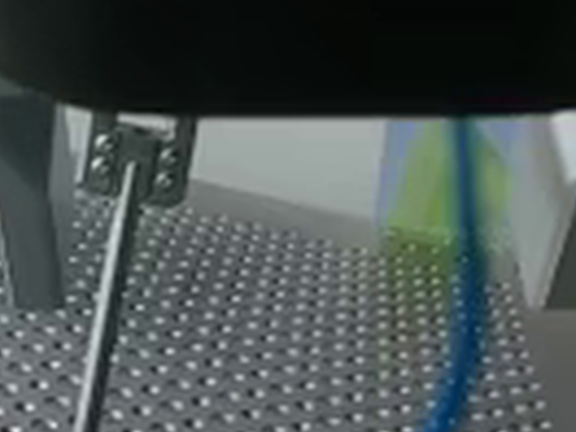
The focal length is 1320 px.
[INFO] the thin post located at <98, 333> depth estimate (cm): 40.4
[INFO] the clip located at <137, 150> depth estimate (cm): 38.5
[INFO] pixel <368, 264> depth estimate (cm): 72.0
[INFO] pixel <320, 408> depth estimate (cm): 52.8
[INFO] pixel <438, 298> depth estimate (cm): 69.4
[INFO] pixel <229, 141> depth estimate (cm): 126.5
